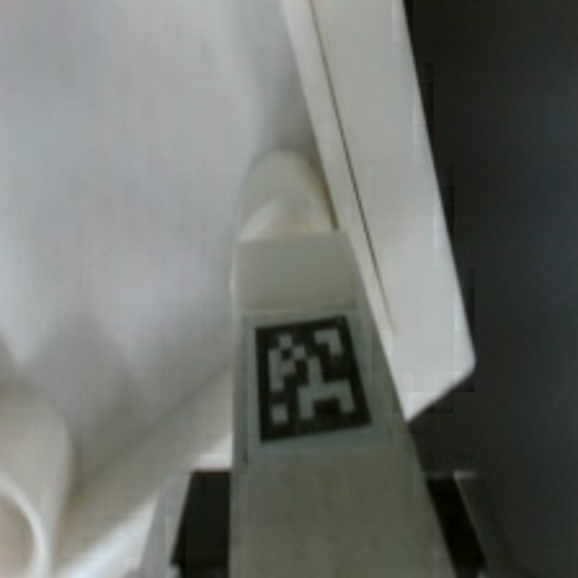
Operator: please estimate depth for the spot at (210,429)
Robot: around 148 millimeters
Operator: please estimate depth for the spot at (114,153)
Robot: around 140 millimeters
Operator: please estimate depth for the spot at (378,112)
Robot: around 112 millimeters
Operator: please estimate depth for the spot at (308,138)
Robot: around 142 millimeters
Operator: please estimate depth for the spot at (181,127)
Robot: around 139 millimeters
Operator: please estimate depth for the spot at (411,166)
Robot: around 116 millimeters
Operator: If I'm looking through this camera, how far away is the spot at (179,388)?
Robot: around 165 millimeters
